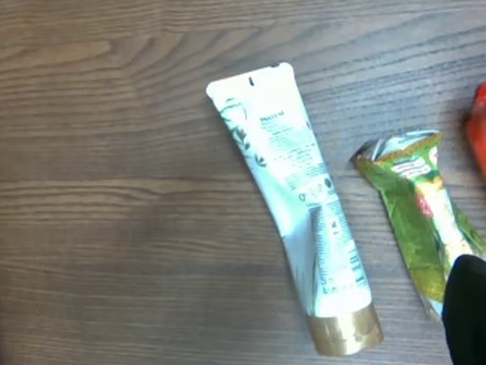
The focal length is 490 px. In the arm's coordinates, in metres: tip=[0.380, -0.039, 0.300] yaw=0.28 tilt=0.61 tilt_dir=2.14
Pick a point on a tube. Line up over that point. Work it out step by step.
Tube: pixel (257, 100)
Going straight down, the gripper lands at: (253, 199)
Gap right in the image ≈ 0.006 m
Gap up in the image ≈ 0.076 m
Image right, in the arm's axes = (cos(yaw), sin(yaw)) = (cos(0.28), sin(0.28)) = (0.961, 0.276)
Image up, in the arm's axes = (-sin(yaw), cos(yaw)) = (-0.276, 0.961)
Move = gap right * image right + gap up * image up = 0.006 * (0.961, 0.276) + 0.076 * (-0.276, 0.961) = (-0.015, 0.075) m
Target = tip + move = (0.380, -0.039) + (-0.015, 0.075) = (0.365, 0.036) m
Distance to move = sqrt((-0.015)^2 + 0.075^2) = 0.076 m
Lined up already (within 0.02 m)? 0.076 >= 0.02, so no
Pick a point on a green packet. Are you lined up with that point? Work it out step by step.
Green packet: pixel (397, 160)
Going straight down, the gripper lands at: (253, 199)
Gap right in the image ≈ 0.099 m
Gap up in the image ≈ 0.031 m
Image right, in the arm's axes = (cos(yaw), sin(yaw)) = (cos(0.28), sin(0.28)) = (0.961, 0.276)
Image up, in the arm's axes = (-sin(yaw), cos(yaw)) = (-0.276, 0.961)
Move = gap right * image right + gap up * image up = 0.099 * (0.961, 0.276) + 0.031 * (-0.276, 0.961) = (0.087, 0.057) m
Target = tip + move = (0.380, -0.039) + (0.087, 0.057) = (0.467, 0.018) m
Distance to move = sqrt(0.087^2 + 0.057^2) = 0.104 m
Lined up (within 0.02 m)? 0.104 >= 0.02, so no
